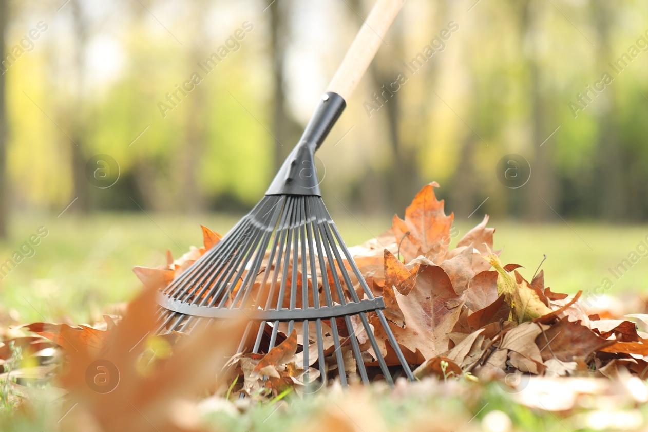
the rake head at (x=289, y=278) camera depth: 1557 millimeters.
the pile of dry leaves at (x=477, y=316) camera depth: 1462 millimeters.
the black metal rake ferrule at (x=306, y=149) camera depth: 1531 millimeters.
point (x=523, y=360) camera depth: 1405 millimeters.
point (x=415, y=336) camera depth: 1433 millimeters.
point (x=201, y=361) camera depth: 929 millimeters.
